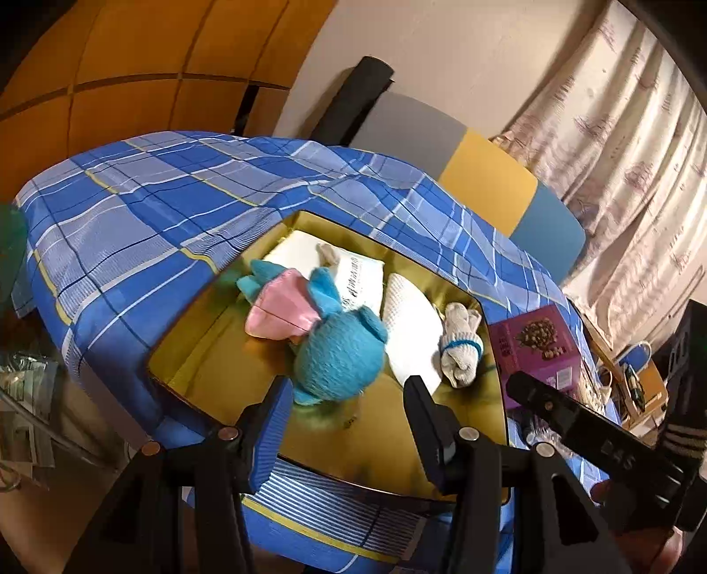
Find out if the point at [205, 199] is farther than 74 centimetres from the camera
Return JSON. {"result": false}
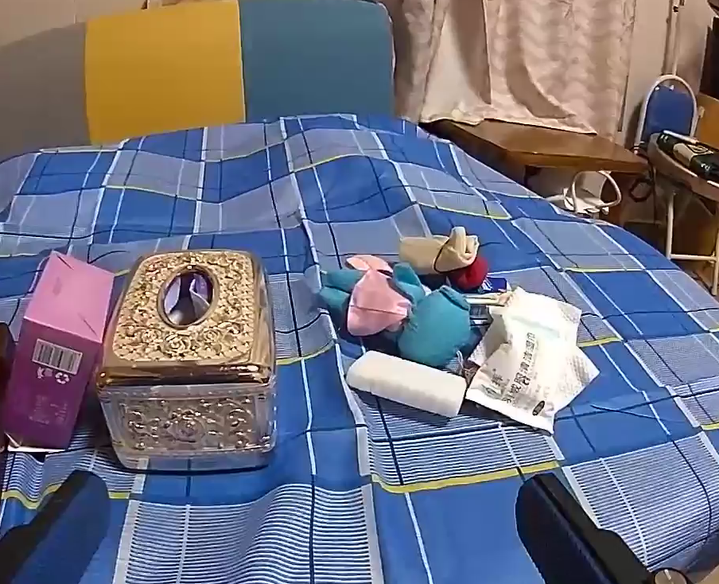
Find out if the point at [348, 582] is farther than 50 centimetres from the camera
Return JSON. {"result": false}
